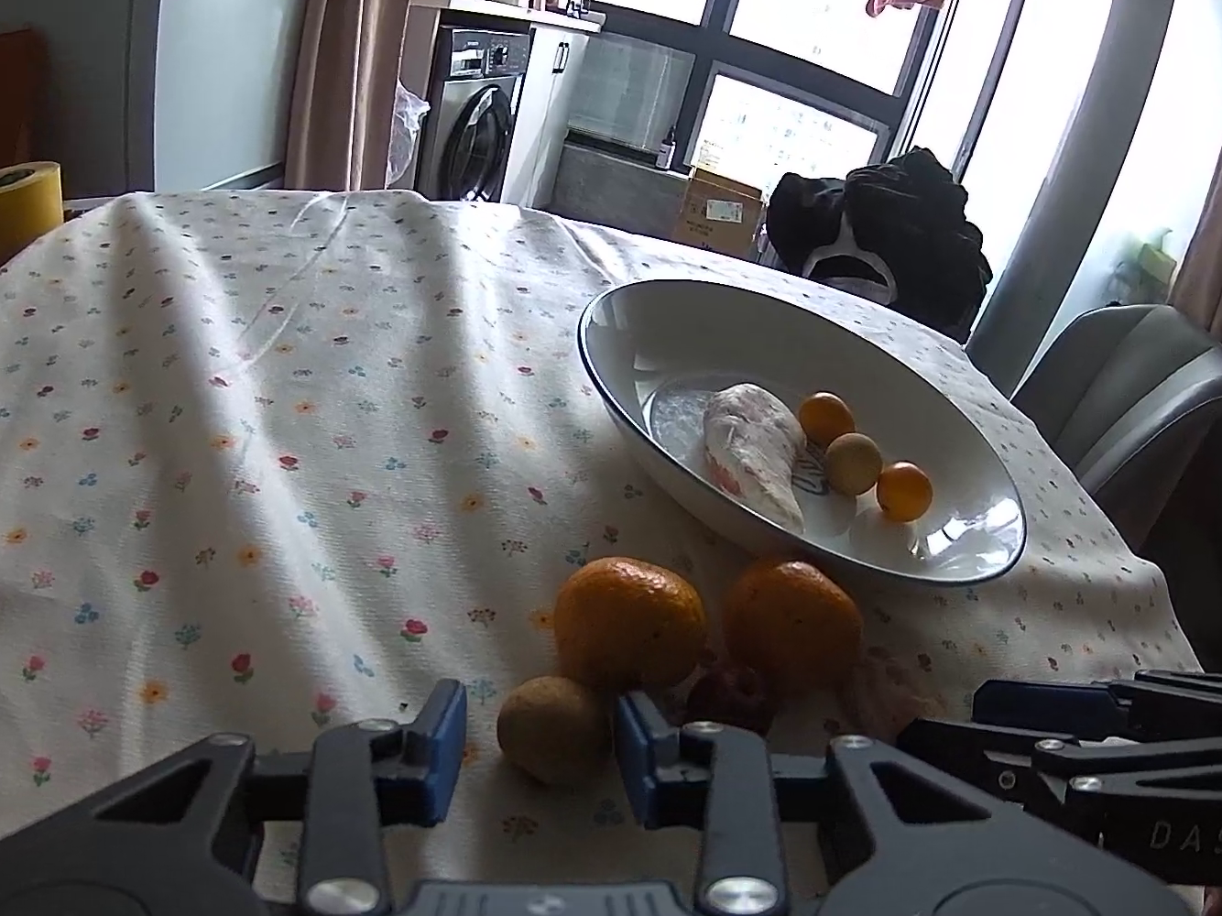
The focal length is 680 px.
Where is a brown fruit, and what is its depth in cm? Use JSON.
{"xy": [553, 727], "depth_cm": 15.2}
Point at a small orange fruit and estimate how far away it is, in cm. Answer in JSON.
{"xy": [630, 625], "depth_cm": 16.3}
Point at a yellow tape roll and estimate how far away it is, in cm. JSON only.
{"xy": [9, 207], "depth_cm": 28.9}
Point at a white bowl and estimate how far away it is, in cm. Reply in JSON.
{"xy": [660, 343], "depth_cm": 30.4}
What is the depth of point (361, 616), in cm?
18.6
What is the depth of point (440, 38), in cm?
126.1
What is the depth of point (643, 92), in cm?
240.1
